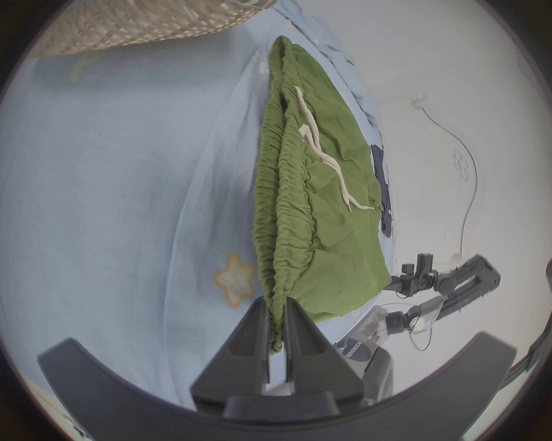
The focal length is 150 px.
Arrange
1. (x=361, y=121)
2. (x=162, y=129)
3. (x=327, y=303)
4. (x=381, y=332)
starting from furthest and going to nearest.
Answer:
(x=361, y=121), (x=381, y=332), (x=327, y=303), (x=162, y=129)

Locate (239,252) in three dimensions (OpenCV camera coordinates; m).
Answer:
(-0.027, 0.024, 0.108)

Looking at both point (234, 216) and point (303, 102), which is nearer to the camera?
point (234, 216)

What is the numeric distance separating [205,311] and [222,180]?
93 mm

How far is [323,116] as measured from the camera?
0.164 metres

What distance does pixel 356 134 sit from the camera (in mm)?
225

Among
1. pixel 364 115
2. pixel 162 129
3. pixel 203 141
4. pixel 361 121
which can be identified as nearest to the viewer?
pixel 162 129

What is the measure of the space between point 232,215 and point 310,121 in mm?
126

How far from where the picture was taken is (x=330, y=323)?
0.196m

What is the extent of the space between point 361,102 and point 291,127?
822mm

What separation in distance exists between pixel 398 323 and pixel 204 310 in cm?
61.9

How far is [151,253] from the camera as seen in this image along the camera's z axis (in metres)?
0.068

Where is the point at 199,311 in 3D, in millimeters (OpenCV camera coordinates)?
(-51, 60, 83)

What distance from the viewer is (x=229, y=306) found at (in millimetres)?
97

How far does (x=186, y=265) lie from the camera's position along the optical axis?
81 millimetres

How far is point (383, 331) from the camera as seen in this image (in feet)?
1.210

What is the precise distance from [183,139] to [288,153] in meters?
0.075

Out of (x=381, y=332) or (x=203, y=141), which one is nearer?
(x=203, y=141)

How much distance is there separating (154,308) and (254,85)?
21.4 centimetres

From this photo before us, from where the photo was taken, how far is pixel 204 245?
9.1 centimetres

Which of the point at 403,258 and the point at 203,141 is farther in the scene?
the point at 403,258

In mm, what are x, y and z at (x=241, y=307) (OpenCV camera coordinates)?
(-27, 67, 104)

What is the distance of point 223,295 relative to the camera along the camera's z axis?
0.315ft
